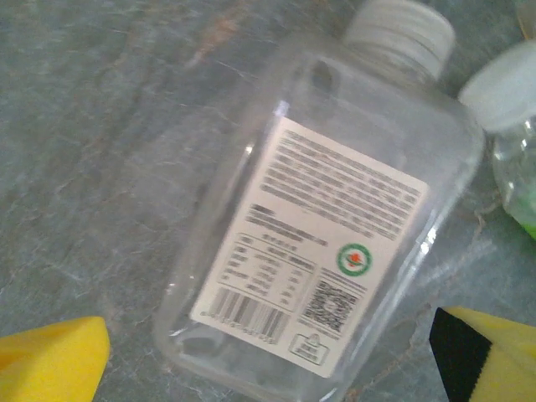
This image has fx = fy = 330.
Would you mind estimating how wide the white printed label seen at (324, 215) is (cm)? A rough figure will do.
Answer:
6 cm
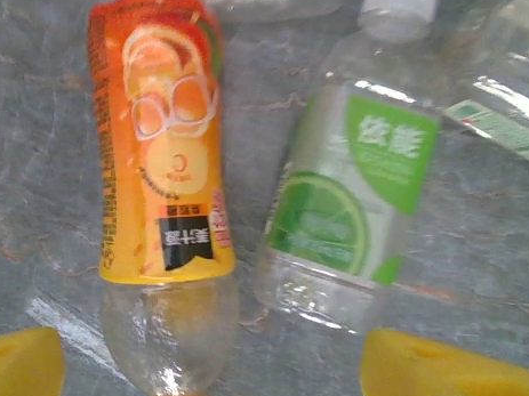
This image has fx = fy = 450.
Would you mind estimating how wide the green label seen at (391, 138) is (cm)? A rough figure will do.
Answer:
3 cm
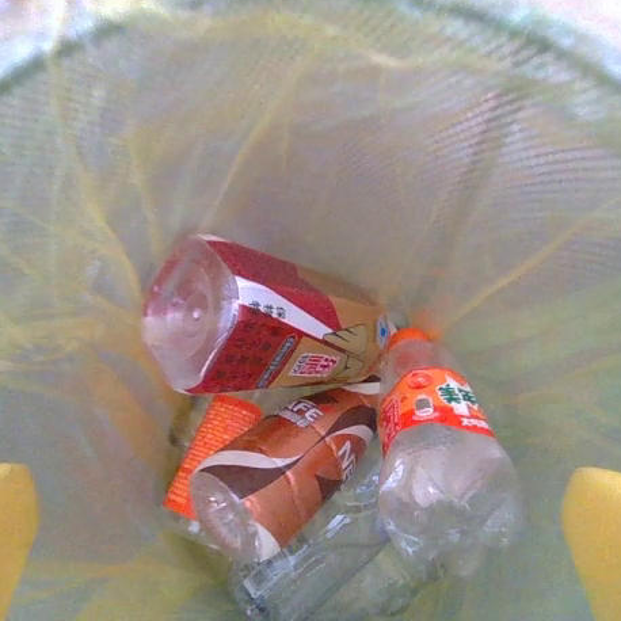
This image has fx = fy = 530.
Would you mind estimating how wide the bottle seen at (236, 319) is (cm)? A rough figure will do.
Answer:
7 cm
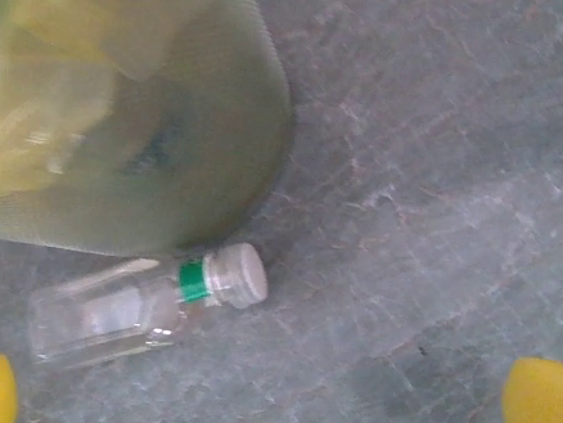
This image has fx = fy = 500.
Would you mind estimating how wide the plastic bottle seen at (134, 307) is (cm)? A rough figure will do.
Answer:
6 cm
